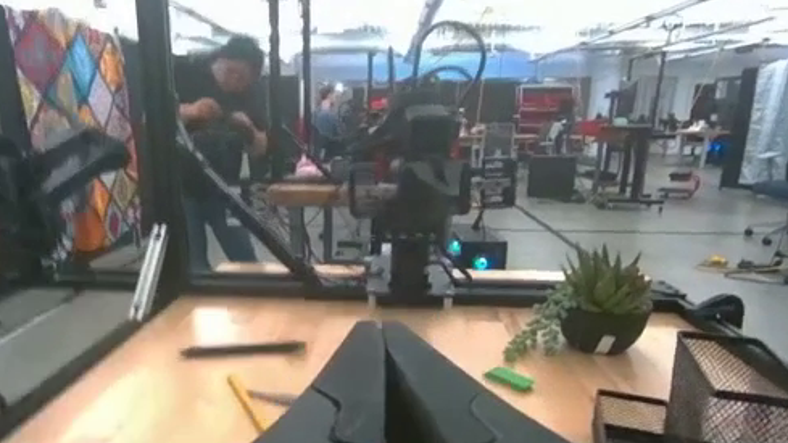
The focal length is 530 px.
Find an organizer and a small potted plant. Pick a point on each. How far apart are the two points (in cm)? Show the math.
Organizer: at (740, 405), depth ≈ 31.2 cm
Small potted plant: at (597, 308), depth ≈ 56.1 cm
Gap in the image plane ≈ 5.7 cm
Depth gap = 56.1 − 31.2 = 24.9 cm
Distance = √(gap in the image plane² + depth gap²) = √(5.7² + 24.9²) = 25.5 cm
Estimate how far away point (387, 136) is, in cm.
58.9
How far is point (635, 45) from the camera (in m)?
4.18
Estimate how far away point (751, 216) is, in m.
4.29
